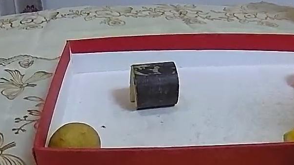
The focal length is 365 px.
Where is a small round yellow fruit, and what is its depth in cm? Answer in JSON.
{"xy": [74, 136], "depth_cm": 21.6}
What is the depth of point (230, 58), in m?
0.358
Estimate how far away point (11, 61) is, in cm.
40.5
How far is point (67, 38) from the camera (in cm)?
46.7
